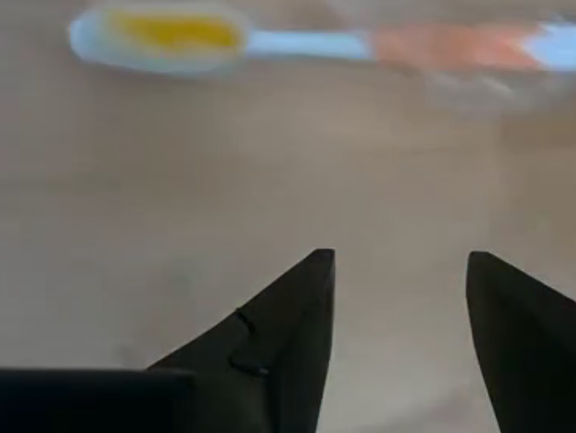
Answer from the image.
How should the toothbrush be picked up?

Grip it gently across the handle, with a finger on either side, and keep off the bristles.

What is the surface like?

It is a plain, light brownish-beige surface, blurred in the photo.

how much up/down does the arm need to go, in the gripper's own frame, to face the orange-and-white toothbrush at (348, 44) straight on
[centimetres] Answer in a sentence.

It's 4.4 cm up.

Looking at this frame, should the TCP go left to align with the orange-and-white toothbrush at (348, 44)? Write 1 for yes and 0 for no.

1

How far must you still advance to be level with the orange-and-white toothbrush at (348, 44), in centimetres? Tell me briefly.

The orange-and-white toothbrush at (348, 44): 4.2 cm.

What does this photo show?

A blurry toothbrush with a pale handle, an orange-pink section and a yellow patch on its head lies across the top of the view. Two dark gripper fingers reach in from the bottom, open and empty. Between them is a plain, brownish-beige surface.

